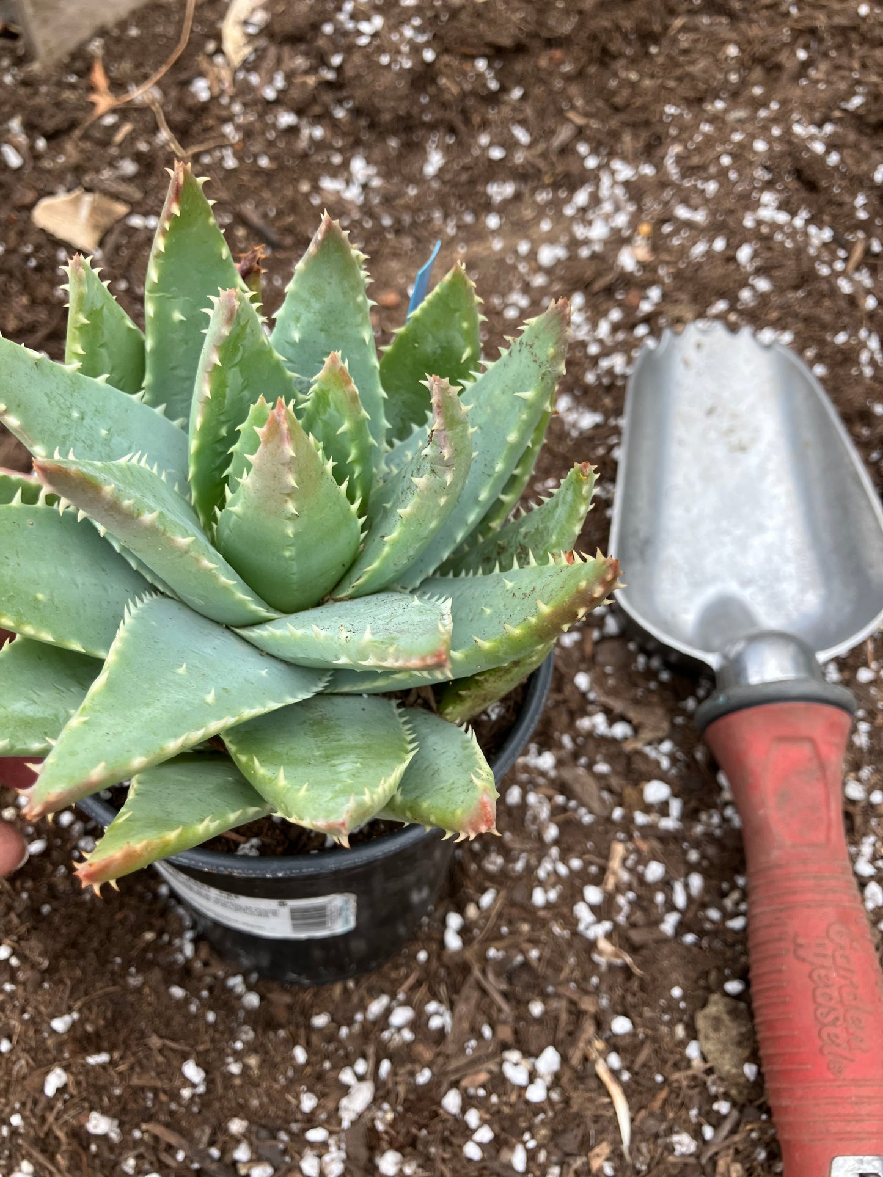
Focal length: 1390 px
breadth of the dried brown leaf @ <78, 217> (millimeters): 20
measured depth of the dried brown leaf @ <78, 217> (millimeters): 460
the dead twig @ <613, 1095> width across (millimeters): 4
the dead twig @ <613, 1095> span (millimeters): 34
